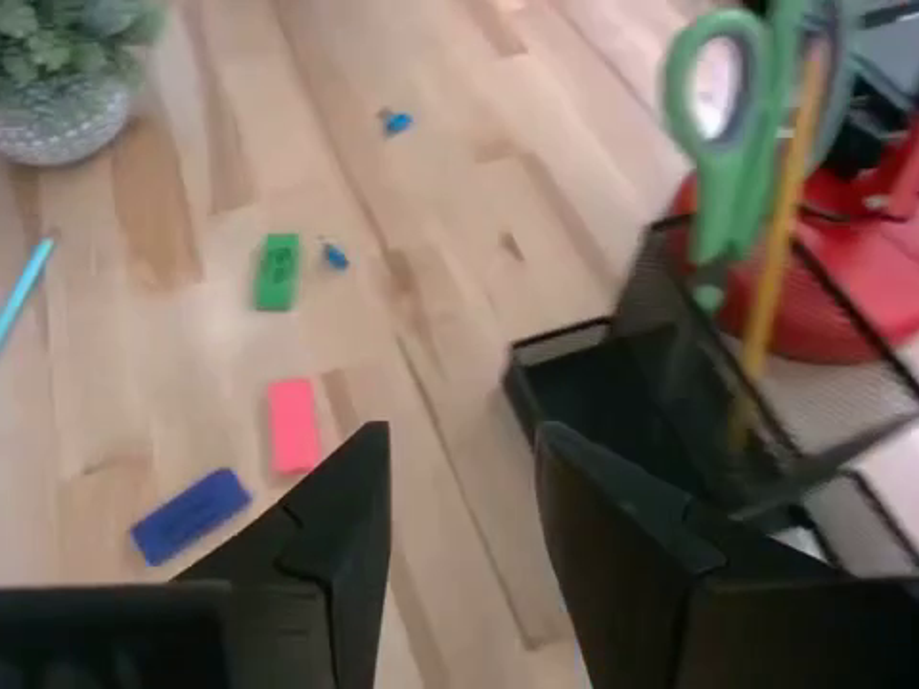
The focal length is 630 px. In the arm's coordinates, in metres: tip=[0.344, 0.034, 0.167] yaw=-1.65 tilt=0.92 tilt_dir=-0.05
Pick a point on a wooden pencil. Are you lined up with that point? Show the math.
Wooden pencil: at (782, 211)
Spot straight below the gripper: (459, 611)
Error right in the image ≈ 0.124 m
Error up in the image ≈ 0.122 m
Image right, in the arm's axes = (cos(yaw), sin(yaw)) = (cos(-1.65), sin(-1.65)) = (-0.079, -0.997)
Image up, in the arm's axes = (-sin(yaw), cos(yaw)) = (0.997, -0.079)
Move = error right × image right + error up × image up = 0.124 × (-0.079, -0.997) + 0.122 × (0.997, -0.079) = (0.112, -0.133) m
Goal = tip + move = (0.344, 0.034) + (0.112, -0.133) = (0.456, -0.099) m
Distance to move = √(0.112² + (-0.133)²) = 0.174 m
Lined up (within 0.02 m)? 0.174 ≥ 0.02, so no
